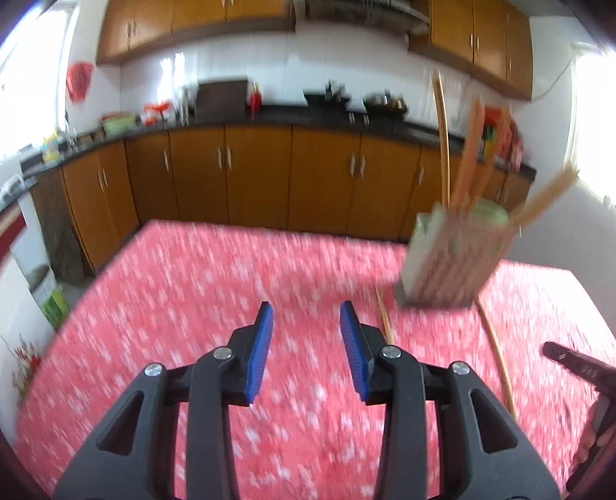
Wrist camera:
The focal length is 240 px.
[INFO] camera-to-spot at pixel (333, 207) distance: 1.41 meters
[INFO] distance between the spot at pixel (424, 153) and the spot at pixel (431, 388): 1.45 meters
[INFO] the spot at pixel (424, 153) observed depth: 1.19 meters
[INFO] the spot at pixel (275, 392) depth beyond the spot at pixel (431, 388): 0.12 meters
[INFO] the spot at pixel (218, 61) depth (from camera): 1.28 meters
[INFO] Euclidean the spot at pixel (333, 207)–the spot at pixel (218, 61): 1.46 meters
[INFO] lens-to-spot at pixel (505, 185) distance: 1.24 meters
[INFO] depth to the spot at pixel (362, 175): 1.29 meters
